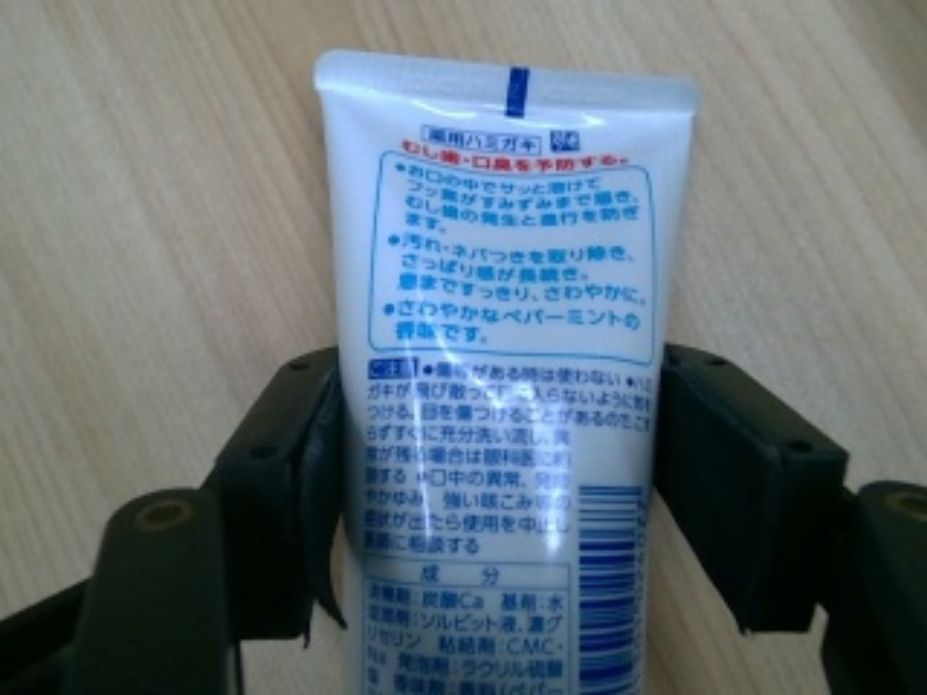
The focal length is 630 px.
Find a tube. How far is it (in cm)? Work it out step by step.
Pixel: (505, 291)
Opposite edges: (340, 372), (659, 372)
Size in pixels = 659 - 340 = 319 px
Physical size ≈ 4.2 cm
Depth = focal length · physical size / size in pixels = 630 · 4.2 / 319 = 8.3 cm
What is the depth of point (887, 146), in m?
0.11
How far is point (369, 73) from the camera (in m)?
0.08
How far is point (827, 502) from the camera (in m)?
0.07
